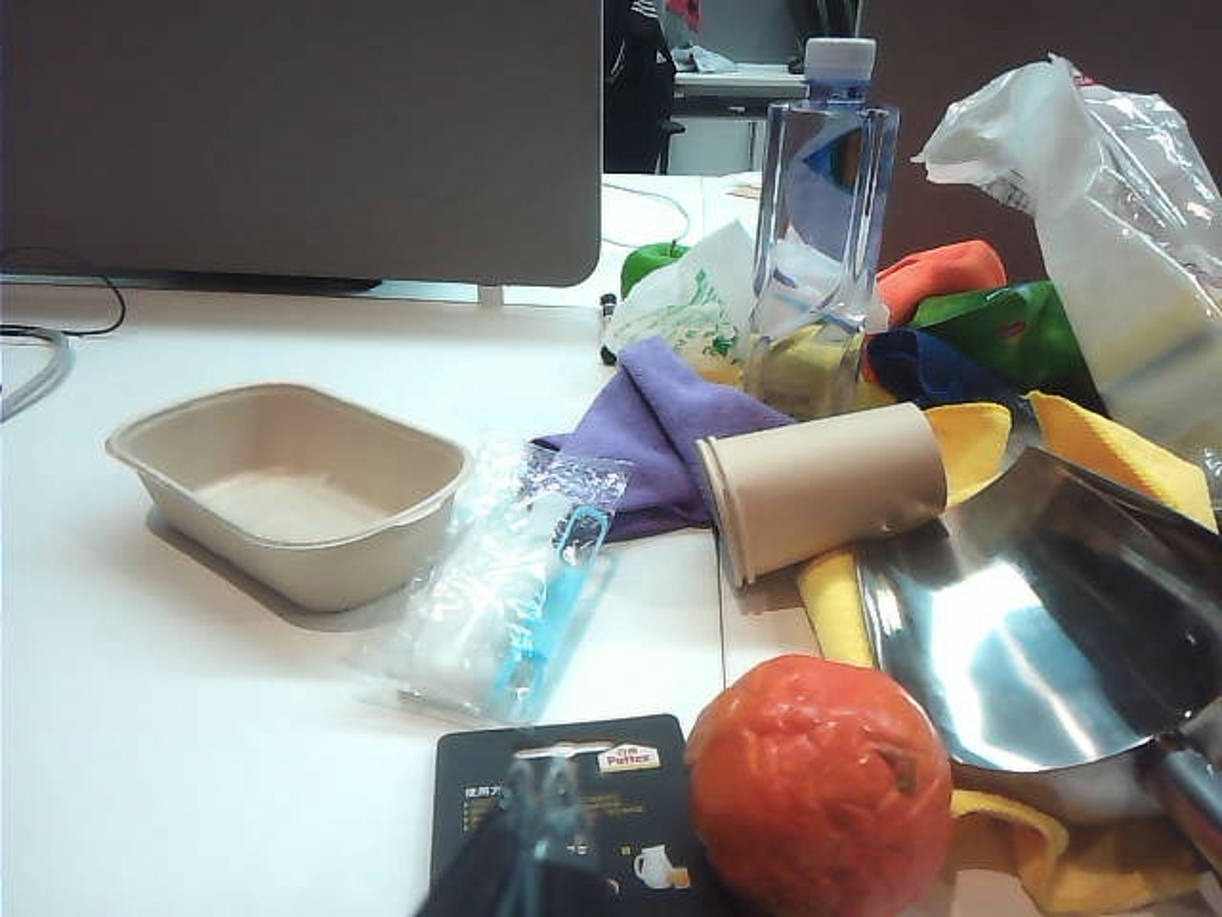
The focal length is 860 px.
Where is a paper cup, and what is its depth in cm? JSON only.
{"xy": [823, 491], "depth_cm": 36.9}
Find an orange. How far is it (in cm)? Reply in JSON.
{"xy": [820, 784], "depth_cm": 22.5}
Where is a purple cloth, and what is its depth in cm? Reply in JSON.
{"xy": [661, 428], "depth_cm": 46.8}
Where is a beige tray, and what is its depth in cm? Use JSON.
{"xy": [287, 488], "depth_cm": 47.6}
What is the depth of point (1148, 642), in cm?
28.8
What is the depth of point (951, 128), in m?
0.49
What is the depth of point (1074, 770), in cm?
26.3
